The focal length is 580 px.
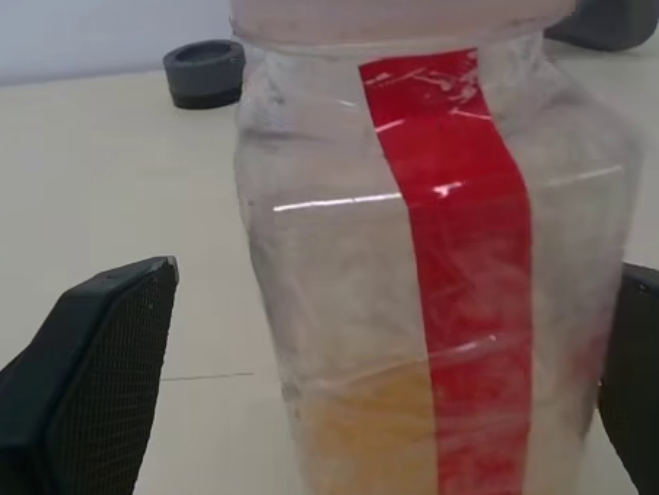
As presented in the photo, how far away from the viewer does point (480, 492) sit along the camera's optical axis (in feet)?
0.267

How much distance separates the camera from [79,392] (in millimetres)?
63

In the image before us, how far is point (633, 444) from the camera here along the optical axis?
80 millimetres

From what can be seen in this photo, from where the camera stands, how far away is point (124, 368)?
7.6 centimetres

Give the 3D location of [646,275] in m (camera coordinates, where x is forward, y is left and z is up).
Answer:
(0.080, -0.044, -0.004)

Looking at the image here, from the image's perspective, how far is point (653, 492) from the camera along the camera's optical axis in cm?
7.7

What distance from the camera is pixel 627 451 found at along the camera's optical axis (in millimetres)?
81

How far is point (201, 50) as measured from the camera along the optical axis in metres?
0.457

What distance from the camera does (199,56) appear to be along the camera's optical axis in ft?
1.498

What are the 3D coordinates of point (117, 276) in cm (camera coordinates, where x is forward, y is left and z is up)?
(8.3, 3.1, -0.4)

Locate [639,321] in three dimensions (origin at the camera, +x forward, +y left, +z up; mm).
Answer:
(79, -42, -10)

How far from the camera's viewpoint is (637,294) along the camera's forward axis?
7.9 centimetres
